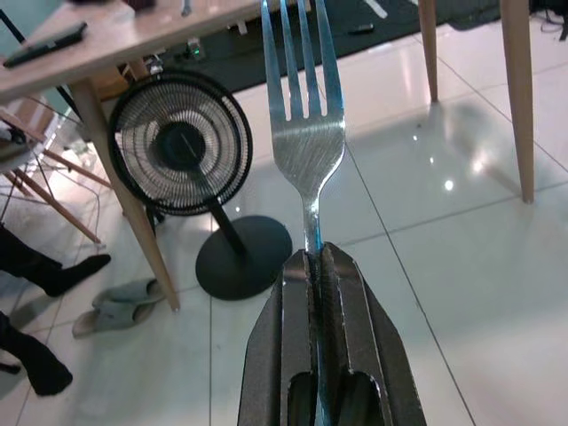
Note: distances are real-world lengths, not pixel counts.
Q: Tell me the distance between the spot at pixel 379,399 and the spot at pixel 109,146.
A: About 31.2 in.
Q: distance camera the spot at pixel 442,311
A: About 33.1 in.
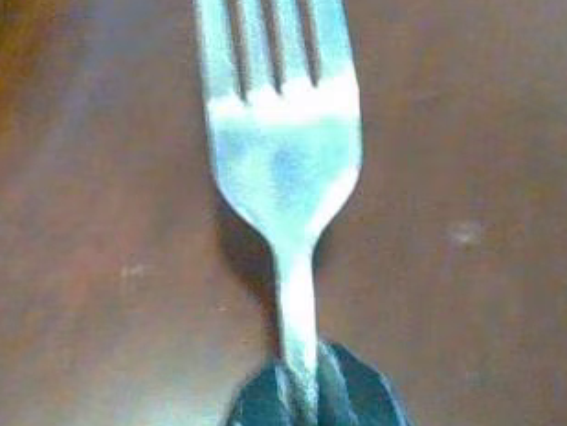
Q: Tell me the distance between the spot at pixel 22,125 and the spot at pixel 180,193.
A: About 1.3 in.
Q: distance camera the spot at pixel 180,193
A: About 5.2 in.
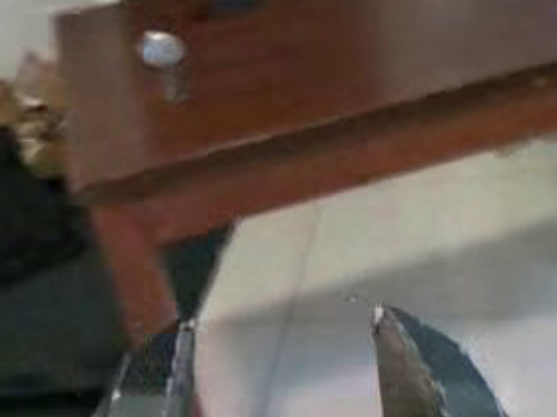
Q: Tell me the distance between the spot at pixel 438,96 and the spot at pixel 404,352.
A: About 20.1 in.
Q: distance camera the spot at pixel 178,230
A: About 23.2 in.
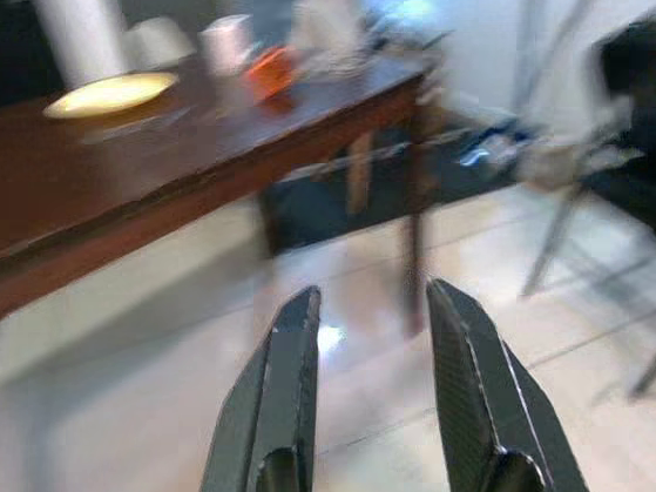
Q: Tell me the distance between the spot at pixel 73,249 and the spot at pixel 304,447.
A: About 19.5 in.
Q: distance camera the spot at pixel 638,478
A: About 33.4 in.
